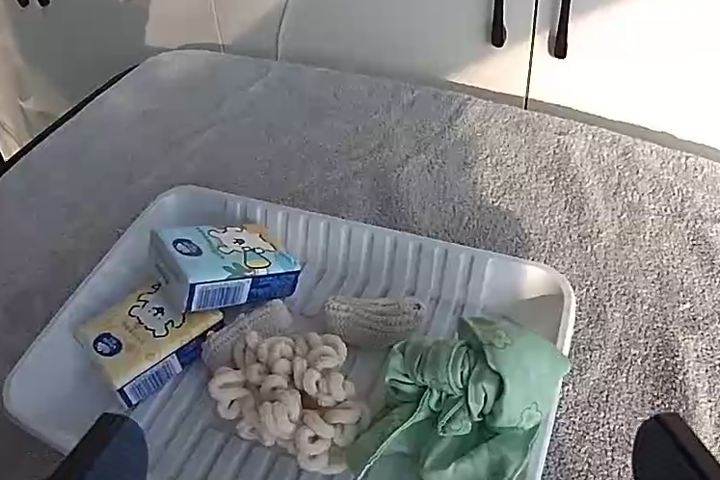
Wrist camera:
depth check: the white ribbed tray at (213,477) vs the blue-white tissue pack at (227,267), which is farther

blue-white tissue pack

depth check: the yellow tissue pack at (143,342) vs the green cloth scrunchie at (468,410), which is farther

yellow tissue pack

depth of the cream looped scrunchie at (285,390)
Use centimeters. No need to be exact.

27

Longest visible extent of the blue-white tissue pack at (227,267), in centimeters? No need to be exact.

8

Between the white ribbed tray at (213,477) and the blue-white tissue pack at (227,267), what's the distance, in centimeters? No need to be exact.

11

